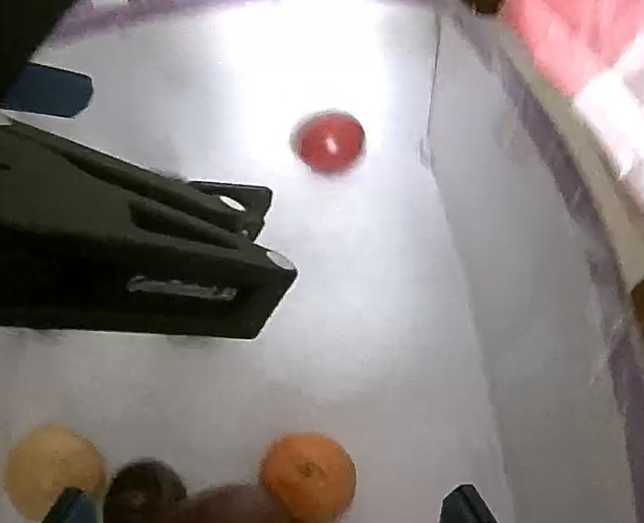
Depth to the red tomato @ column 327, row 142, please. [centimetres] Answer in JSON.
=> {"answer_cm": 32}
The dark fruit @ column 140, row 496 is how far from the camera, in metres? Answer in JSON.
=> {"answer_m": 0.20}
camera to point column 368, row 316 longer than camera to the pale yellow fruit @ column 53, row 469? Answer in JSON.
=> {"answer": true}
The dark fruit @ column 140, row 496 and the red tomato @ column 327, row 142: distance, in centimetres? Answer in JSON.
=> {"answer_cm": 22}
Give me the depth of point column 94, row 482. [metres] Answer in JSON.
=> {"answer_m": 0.21}
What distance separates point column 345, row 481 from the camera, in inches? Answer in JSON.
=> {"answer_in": 9}
